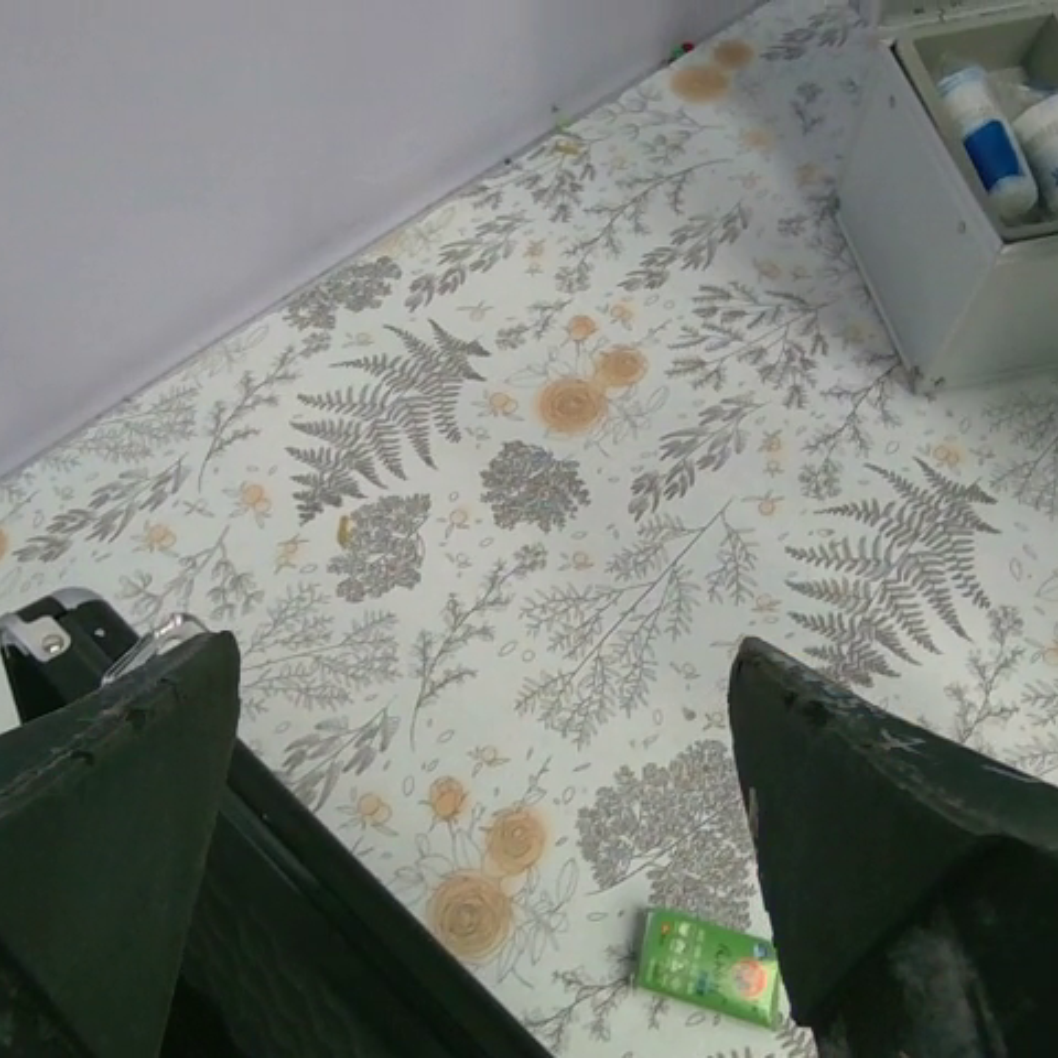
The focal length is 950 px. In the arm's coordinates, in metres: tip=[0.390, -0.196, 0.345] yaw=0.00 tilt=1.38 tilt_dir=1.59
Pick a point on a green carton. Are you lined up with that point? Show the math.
Green carton: pixel (708, 964)
Where the gripper would land if it went straight down: (535, 926)
Offset right in the image ≈ 0.076 m
Offset up in the image ≈ -0.018 m
Image right, in the arm's axes = (cos(yaw), sin(yaw)) = (cos(0.00), sin(0.00)) = (1.000, 0.000)
Image up, in the arm's axes = (-sin(yaw), cos(yaw)) = (0.000, 1.000)
Move = offset right * image right + offset up * image up = 0.076 * (1.000, 0.000) + (-0.018) * (0.000, 1.000) = (0.076, -0.018) m
New position = tip + move = (0.390, -0.196) + (0.076, -0.018) = (0.466, -0.214) m
Length of the move = sqrt(0.076^2 + (-0.018)^2) = 0.078 m
Lined up (within 0.02 m)? 0.078 >= 0.02, so no
